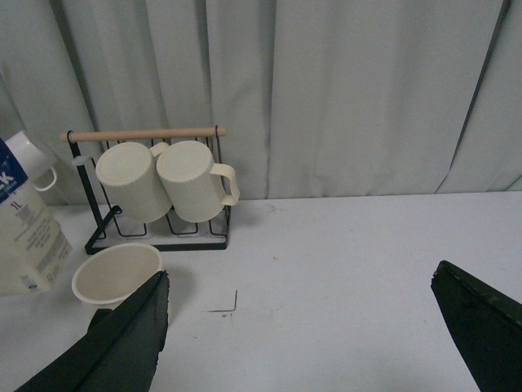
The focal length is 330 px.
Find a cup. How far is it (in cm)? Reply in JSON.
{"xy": [189, 173], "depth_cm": 41.4}
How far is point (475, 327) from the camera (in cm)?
7.9
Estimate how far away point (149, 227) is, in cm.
54.6
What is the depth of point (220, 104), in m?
0.500
